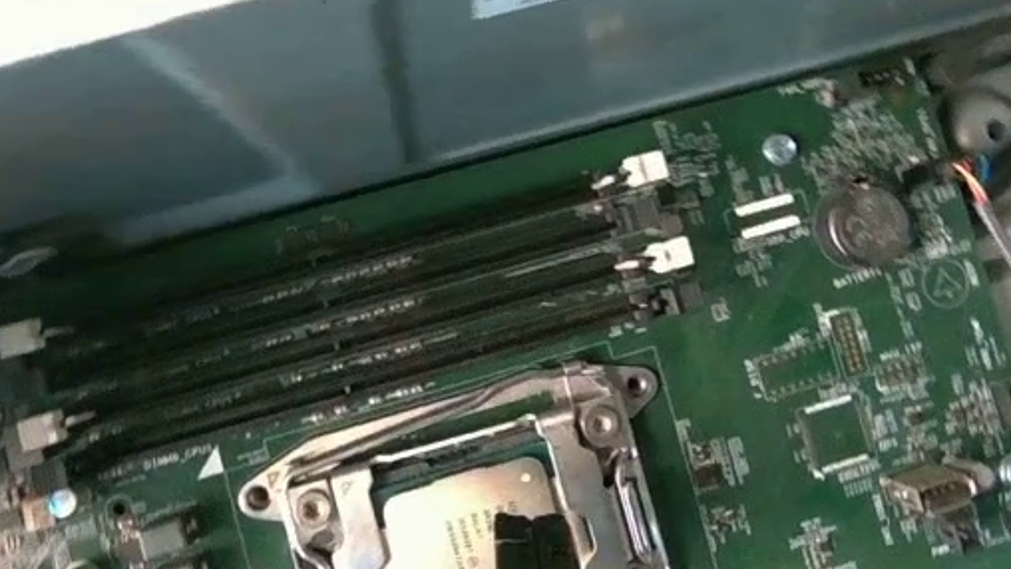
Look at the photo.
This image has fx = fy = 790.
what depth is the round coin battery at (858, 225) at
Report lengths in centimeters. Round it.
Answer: Around 19 centimeters.
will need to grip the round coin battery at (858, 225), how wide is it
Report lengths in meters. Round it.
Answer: It measures about 0.02 meters.
